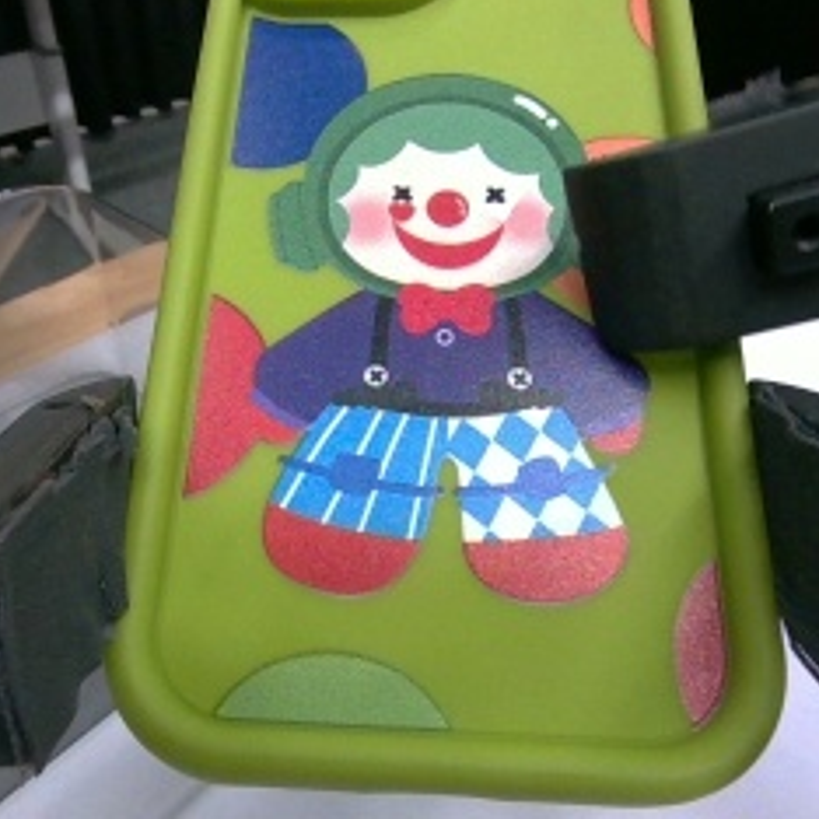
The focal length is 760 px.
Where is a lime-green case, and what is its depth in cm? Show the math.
Position in the image: (453, 610)
Endpoints: (148, 390), (743, 390)
Apparent size = 743 - 148 = 595 px
Actual size ~ 6.8 cm
Distance from the camera = focal length * actual size / apparent size = 760 * 6.8 / 595 = 8.7 cm
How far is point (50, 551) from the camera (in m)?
0.065
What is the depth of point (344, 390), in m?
0.088
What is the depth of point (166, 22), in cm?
217.4
